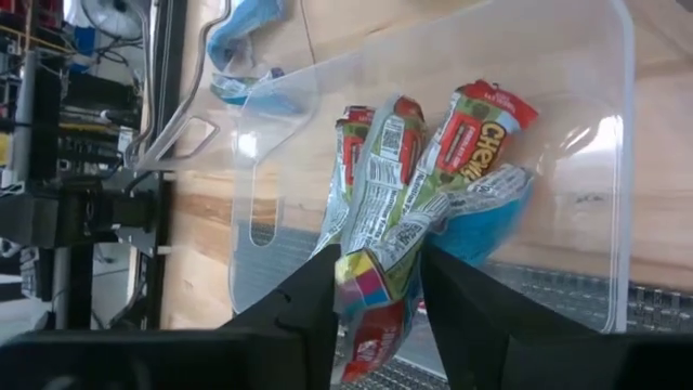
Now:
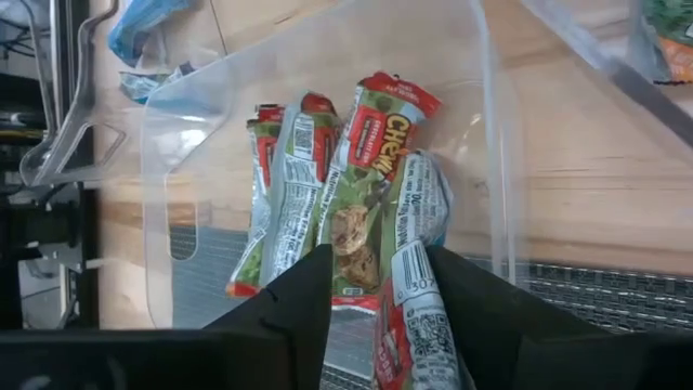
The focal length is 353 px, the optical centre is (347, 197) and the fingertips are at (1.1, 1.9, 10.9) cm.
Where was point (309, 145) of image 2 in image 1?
[396, 146]
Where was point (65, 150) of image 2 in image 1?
[168, 139]
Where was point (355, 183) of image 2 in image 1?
[439, 187]
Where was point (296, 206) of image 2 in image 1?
[374, 206]
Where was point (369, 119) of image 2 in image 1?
[464, 125]
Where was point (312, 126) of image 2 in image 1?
[402, 128]
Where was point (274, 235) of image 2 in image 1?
[350, 232]
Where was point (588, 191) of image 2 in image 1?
out of view
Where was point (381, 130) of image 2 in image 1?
[475, 137]
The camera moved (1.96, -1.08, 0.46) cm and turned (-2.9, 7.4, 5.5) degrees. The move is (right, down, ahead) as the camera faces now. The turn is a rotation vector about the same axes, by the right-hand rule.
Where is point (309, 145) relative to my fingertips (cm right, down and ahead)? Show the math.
Same point in image 1: (396, 146)
Lens distortion: small
Without the rotation = (396, 146) rotated by (2.9, -7.4, -5.5) degrees = (344, 126)
Disparity in x = 344 - 309 = 35 px
Pixels from centre = 344 - 347 = -3 px
Depth = (focal length * move right - pixels from centre * move ahead) / disparity = (353 * 1.96 - (-3) * 0.46) / 35 = (691.88 - (-1.38)) / 35 = 693.26 / 35 = 19.8 cm
Right of the camera = (x - centre x) * depth / focal length = (309 - 347) * 19.8 / 353 = -2.1 cm
Down from the camera = (y - centre y) * depth / focal length = (145 - 197) * 19.8 / 353 = -2.9 cm
From the fingertips = (right, down, depth) - fingertips = (-2.1, -2.9, 19.8) - (1.1, 1.9, 10.9) = (-3.2, -4.8, 8.9) cm
Between the fingers? no
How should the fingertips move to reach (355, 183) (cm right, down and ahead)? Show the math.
Same point in image 1: (439, 187)
Lens distortion: small
Without the rotation = (439, 187) rotated by (2.9, -7.4, -5.5) degrees = (390, 163)
Disparity in x = 390 - 355 = 35 px
Pixels from centre = 390 - 347 = 43 px
Depth = (focal length * move right - pixels from centre * move ahead) / disparity = (353 * 1.96 - 43 * 0.46) / 35 = (691.88 - 19.78) / 35 = 672.1 / 35 = 19.2 cm
Right of the camera = (x - centre x) * depth / focal length = (355 - 347) * 19.2 / 353 = 0.4 cm
Down from the camera = (y - centre y) * depth / focal length = (183 - 197) * 19.2 / 353 = -0.8 cm
From the fingertips = (right, down, depth) - fingertips = (0.4, -0.8, 19.2) - (1.1, 1.9, 10.9) = (-0.7, -2.7, 8.3) cm
Between the fingers? no
